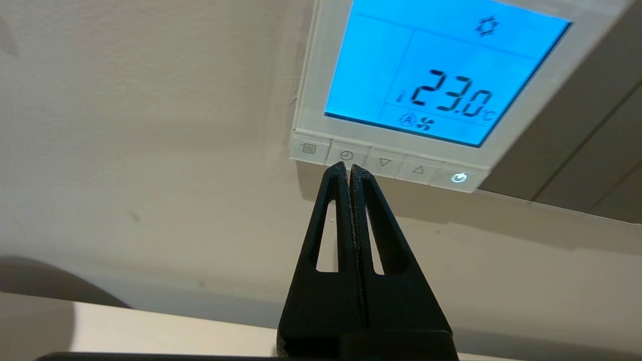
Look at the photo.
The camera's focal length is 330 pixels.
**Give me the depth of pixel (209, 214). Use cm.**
20.2 centimetres

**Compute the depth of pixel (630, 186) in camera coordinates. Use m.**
0.143 metres

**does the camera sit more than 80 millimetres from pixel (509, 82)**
yes

